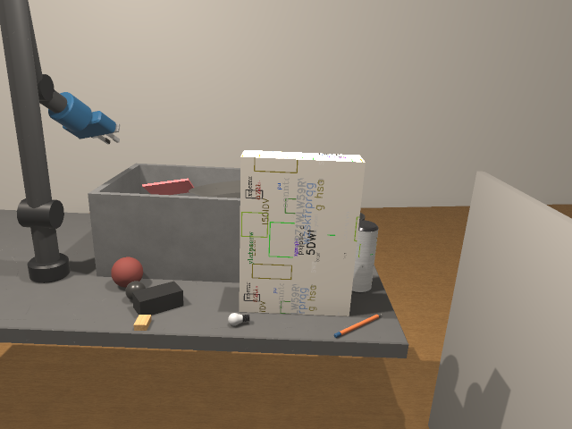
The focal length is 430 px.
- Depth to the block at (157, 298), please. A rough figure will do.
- 73 centimetres
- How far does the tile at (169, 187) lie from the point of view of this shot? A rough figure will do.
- 93 centimetres
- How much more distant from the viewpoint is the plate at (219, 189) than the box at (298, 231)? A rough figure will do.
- 18 centimetres
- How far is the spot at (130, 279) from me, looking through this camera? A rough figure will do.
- 79 centimetres
